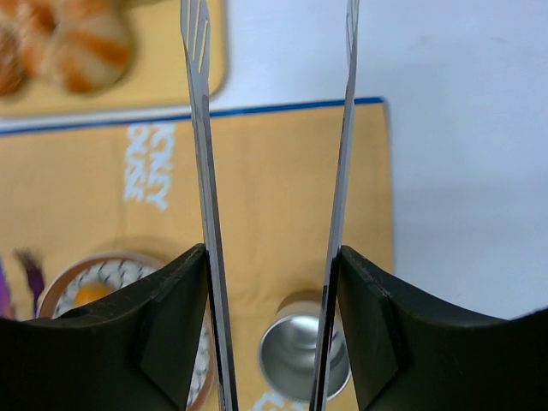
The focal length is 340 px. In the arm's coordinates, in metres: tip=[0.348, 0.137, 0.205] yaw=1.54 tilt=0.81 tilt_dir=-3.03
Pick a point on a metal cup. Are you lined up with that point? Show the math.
Metal cup: pixel (288, 342)
Going straight down, the gripper lands at: (301, 213)
Offset right in the image ≈ -0.010 m
Offset up in the image ≈ -0.118 m
Image right, in the arm's axes = (cos(yaw), sin(yaw)) = (cos(1.54), sin(1.54)) = (0.031, 1.000)
Image up, in the arm's axes = (-sin(yaw), cos(yaw)) = (-1.000, 0.031)
Move = offset right * image right + offset up * image up = -0.010 * (0.031, 1.000) + (-0.118) * (-1.000, 0.031) = (0.118, -0.014) m
Target = tip + move = (0.348, 0.137) + (0.118, -0.014) = (0.466, 0.123) m
Length of the move = sqrt(0.118^2 + (-0.014)^2) = 0.119 m
Lined up (within 0.02 m)? 0.119 >= 0.02, so no
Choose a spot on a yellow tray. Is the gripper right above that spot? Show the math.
Yellow tray: pixel (155, 80)
Going straight down, the gripper lands at: (301, 213)
Offset right in the image ≈ -0.156 m
Offset up in the image ≈ 0.142 m
Image right, in the arm's axes = (cos(yaw), sin(yaw)) = (cos(1.54), sin(1.54)) = (0.031, 1.000)
Image up, in the arm's axes = (-sin(yaw), cos(yaw)) = (-1.000, 0.031)
Move = offset right * image right + offset up * image up = -0.156 * (0.031, 1.000) + 0.142 * (-1.000, 0.031) = (-0.147, -0.152) m
Target = tip + move = (0.348, 0.137) + (-0.147, -0.152) = (0.201, -0.015) m
Length of the move = sqrt((-0.147)^2 + (-0.152)^2) = 0.211 m
Lined up (within 0.02 m)? 0.211 >= 0.02, so no
